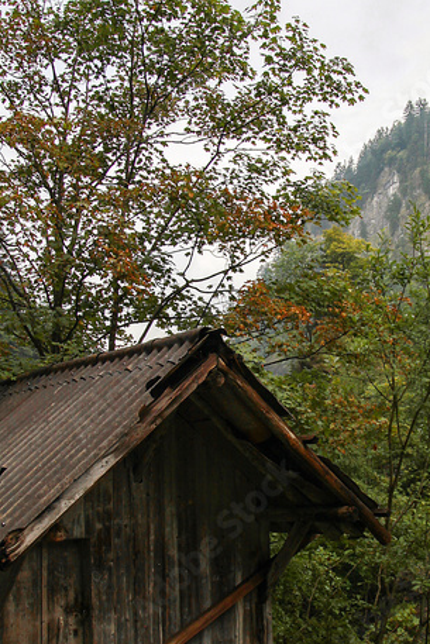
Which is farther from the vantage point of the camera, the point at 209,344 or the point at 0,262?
the point at 0,262

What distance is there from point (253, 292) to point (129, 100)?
4.61 metres

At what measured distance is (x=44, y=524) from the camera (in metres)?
5.88

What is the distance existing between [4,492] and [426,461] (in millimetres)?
4938

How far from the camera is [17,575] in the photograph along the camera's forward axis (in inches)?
263

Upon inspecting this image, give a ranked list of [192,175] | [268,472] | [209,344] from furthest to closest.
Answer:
[192,175]
[268,472]
[209,344]

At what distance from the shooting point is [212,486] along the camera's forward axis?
7924 millimetres

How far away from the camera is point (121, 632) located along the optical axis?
713cm

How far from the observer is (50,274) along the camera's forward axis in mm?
13255

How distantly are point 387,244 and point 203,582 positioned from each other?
4.16 metres

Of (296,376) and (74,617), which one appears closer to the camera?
(74,617)

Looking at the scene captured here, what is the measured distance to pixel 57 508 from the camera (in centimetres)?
595

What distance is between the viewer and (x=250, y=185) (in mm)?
13693

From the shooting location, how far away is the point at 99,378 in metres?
8.16

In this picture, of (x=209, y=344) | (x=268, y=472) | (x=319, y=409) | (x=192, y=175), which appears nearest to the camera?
(x=209, y=344)

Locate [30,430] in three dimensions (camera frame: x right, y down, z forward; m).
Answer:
(-1.79, 1.07, 7.95)

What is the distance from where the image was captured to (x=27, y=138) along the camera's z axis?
43.5 feet

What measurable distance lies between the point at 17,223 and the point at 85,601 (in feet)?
25.3

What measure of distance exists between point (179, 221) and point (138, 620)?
7.60m

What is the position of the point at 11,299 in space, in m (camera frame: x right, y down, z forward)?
(-3.35, -0.36, 13.66)

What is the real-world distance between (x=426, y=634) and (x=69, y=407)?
16.1 feet

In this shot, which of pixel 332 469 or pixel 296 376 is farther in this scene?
pixel 296 376

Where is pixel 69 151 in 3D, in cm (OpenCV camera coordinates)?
(-230, -272, 1324)
